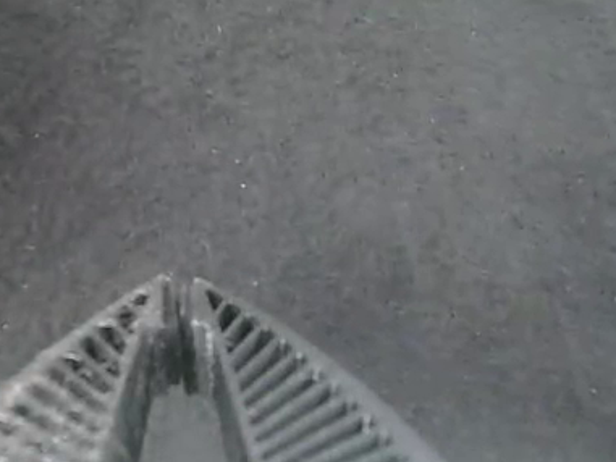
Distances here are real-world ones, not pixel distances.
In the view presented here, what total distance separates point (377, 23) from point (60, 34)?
0.281ft

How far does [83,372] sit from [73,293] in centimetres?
6.8

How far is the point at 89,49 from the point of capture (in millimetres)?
191

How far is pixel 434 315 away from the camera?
17.6cm

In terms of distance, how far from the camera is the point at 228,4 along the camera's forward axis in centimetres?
19.8

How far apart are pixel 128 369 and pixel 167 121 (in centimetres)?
9.2

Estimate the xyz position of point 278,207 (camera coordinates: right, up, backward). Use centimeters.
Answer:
(-0.7, 0.6, -18.1)

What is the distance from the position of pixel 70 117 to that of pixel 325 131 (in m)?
0.066

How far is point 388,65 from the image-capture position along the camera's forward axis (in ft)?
0.641

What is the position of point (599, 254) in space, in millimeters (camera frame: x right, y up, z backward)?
(69, -5, -183)

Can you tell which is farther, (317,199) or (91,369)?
(317,199)

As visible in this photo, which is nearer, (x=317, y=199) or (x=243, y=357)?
(x=243, y=357)

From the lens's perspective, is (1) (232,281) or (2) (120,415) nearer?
(2) (120,415)

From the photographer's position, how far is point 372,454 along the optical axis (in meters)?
0.096

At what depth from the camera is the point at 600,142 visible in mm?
192

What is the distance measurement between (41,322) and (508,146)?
0.123 metres

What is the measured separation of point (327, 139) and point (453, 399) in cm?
6.9

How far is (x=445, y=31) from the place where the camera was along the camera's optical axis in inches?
7.85

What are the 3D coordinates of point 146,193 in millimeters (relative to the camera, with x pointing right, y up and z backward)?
(-40, 9, -180)

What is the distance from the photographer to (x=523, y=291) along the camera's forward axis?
17.9cm

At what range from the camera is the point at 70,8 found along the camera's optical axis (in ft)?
0.637
